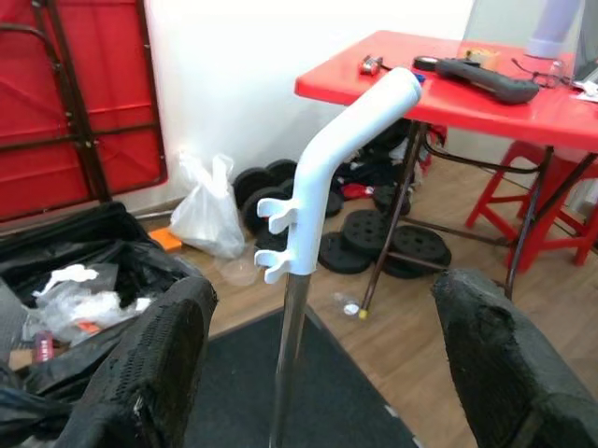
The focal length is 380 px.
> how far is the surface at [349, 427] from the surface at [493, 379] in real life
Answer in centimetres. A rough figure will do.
96
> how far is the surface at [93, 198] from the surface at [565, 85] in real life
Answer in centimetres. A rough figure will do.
135
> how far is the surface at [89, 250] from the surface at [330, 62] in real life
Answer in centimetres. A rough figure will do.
76
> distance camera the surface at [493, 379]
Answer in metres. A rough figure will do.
0.07
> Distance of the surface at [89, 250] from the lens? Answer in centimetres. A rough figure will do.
96
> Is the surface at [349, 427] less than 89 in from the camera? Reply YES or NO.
YES
